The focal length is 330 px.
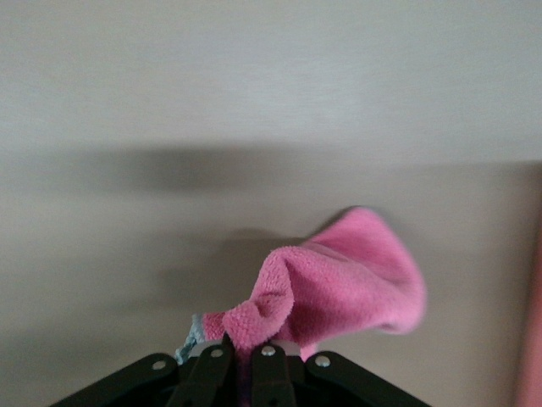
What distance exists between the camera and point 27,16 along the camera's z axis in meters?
0.185

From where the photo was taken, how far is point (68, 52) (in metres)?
0.190

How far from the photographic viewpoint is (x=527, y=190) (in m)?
0.220

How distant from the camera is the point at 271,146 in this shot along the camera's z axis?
207mm

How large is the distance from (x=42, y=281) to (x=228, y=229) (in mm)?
131

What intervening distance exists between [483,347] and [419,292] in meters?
0.095

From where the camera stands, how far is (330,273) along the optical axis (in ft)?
0.559

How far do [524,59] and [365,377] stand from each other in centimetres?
21.7

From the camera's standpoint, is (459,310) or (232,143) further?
(459,310)

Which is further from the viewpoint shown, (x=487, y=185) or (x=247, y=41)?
(x=487, y=185)

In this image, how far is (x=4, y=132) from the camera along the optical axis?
7.79 inches

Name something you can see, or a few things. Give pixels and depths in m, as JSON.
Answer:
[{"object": "cloth", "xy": [339, 288], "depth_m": 0.168}]

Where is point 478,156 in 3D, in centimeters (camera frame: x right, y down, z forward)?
(13.5, -3.2, 21.4)

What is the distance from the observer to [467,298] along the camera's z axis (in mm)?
235

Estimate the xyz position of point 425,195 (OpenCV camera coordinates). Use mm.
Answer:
(102, -6, 218)

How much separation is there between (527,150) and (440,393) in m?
0.190

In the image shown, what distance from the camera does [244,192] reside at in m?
0.212

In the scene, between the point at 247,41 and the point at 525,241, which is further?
the point at 525,241
